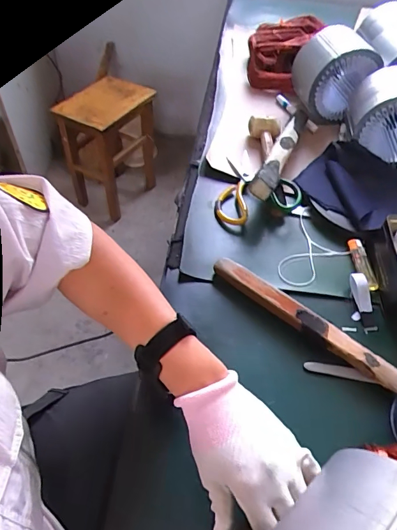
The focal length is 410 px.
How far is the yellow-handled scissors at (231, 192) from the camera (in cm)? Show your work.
Edge pixels: (227, 157), (227, 225)
Actual size parallel to the image plane ≈ 11.6 cm
Size in the image = 225 - 157 = 68 px
Distance = focal length × actual size / size in the image = 410 × 11.6 / 68 = 69.9 cm
